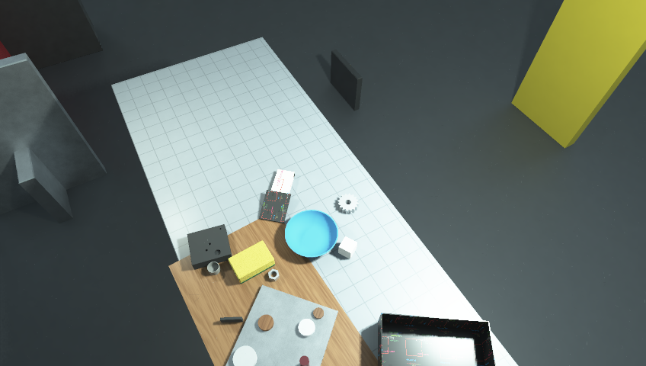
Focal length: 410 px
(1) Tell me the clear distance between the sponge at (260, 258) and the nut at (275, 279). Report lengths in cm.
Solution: 1.1 centimetres
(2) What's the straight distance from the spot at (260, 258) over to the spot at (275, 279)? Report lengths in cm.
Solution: 6.4 centimetres
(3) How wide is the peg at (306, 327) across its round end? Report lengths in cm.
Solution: 3.9 centimetres
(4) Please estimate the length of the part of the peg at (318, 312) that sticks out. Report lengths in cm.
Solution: 0.7 centimetres
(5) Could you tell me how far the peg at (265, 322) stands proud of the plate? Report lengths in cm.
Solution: 0.9 centimetres
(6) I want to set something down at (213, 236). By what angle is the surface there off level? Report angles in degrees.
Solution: 0°
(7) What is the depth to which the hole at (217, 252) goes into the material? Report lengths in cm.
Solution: 0.6 centimetres
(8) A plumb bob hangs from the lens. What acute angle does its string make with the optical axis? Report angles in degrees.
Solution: 36°
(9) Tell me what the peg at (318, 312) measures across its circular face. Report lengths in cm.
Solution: 2.6 centimetres
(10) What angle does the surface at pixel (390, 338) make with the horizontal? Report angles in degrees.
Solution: 0°
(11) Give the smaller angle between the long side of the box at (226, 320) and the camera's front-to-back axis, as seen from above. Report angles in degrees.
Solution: 87°
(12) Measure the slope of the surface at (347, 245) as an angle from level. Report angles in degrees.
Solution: 0°
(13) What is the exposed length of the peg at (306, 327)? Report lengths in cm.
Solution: 1.1 centimetres
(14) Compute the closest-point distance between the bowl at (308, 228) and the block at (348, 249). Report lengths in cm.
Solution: 1.1 centimetres
